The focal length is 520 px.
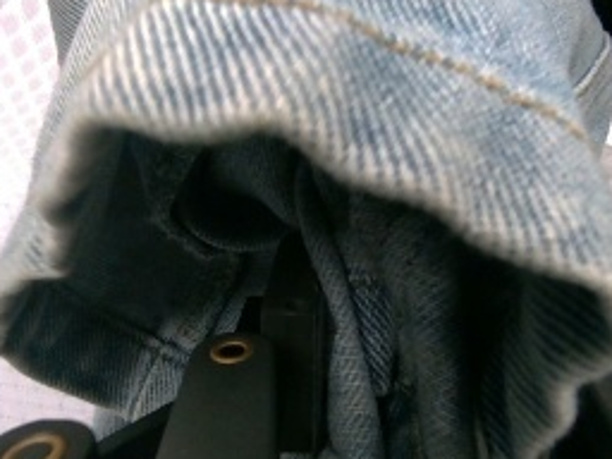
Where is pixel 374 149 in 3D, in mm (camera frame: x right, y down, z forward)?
(6, -7, 47)

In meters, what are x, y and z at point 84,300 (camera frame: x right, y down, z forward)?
(-0.039, 0.013, 0.094)

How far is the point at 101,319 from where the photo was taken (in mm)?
95

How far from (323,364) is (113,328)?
0.042 metres

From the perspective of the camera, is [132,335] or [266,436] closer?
[266,436]

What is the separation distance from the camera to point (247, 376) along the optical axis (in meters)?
0.065

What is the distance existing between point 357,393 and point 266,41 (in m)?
0.049

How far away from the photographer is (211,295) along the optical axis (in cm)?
9.9

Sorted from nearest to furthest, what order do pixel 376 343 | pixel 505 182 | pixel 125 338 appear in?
pixel 505 182, pixel 376 343, pixel 125 338

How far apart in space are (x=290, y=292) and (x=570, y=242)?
0.043 m

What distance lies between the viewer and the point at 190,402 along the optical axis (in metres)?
0.061

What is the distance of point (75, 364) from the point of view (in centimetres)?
9.1

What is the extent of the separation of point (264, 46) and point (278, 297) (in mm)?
40

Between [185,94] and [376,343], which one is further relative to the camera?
[376,343]

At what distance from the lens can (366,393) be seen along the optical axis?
73 mm

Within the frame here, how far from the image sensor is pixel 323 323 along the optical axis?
7.6cm

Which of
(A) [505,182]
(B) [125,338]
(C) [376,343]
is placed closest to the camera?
(A) [505,182]

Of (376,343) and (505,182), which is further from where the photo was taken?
(376,343)

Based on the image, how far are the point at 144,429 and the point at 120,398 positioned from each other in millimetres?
32

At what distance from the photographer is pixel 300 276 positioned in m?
0.081

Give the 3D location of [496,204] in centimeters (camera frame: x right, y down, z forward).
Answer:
(1.7, -0.2, 4.6)

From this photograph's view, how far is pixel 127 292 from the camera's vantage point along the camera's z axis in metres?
0.096
